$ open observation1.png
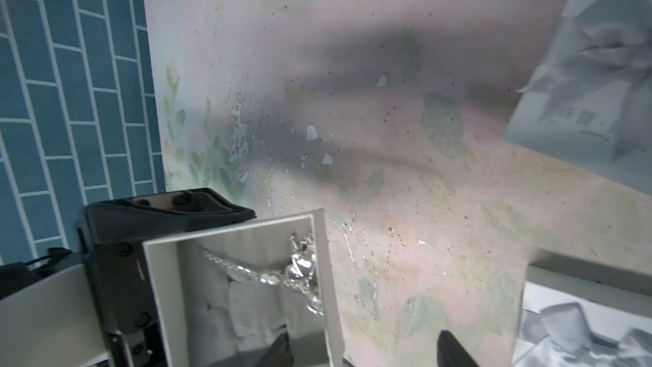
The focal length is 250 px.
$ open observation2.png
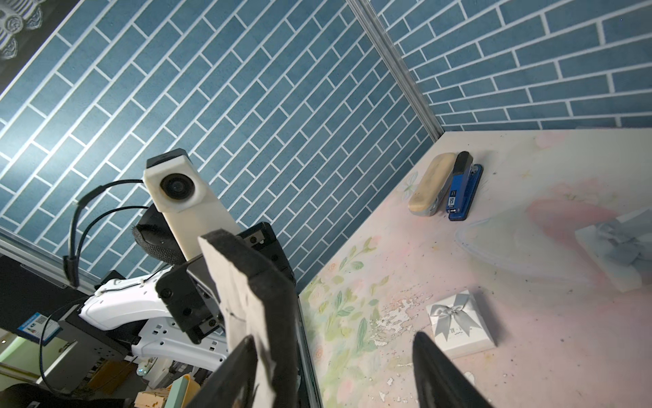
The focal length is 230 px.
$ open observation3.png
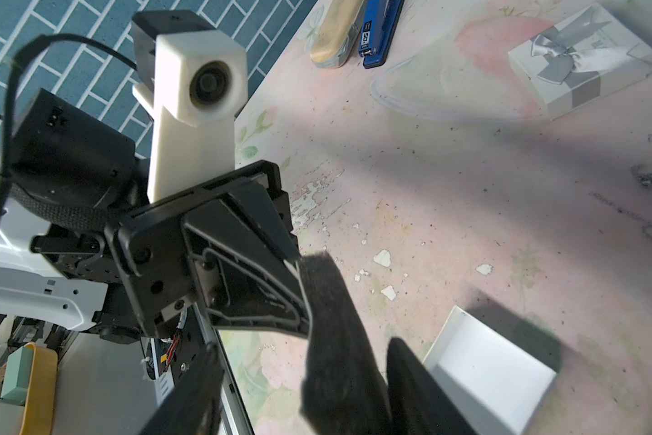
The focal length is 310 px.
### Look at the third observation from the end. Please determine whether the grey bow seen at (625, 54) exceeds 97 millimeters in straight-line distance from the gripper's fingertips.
yes

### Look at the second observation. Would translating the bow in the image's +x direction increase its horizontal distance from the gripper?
yes

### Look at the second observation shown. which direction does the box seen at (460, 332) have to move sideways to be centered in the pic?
left

